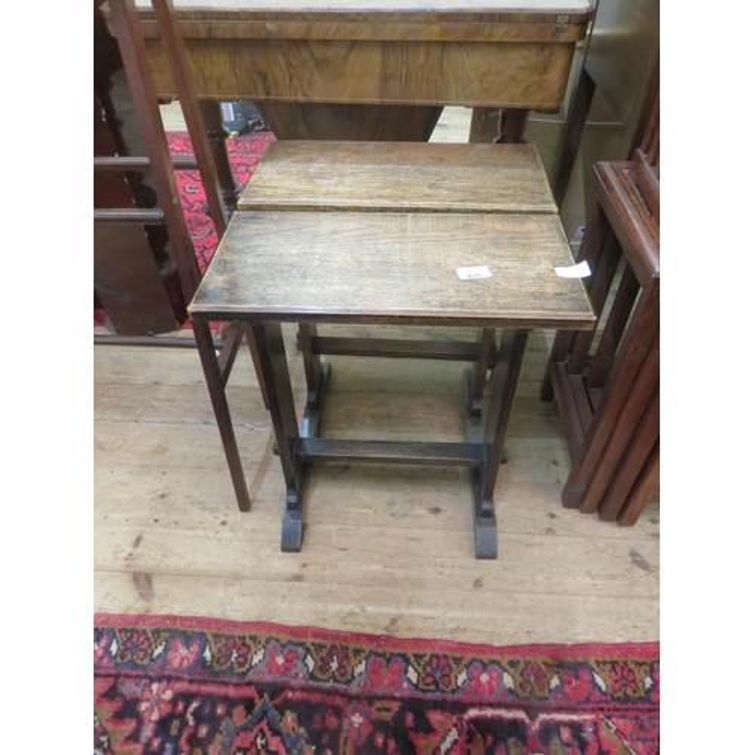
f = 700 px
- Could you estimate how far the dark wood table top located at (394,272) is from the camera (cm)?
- 86.2 centimeters.
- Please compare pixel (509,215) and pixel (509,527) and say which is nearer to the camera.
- Pixel (509,215).
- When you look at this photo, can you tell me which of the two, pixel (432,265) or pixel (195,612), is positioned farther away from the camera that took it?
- Pixel (195,612).
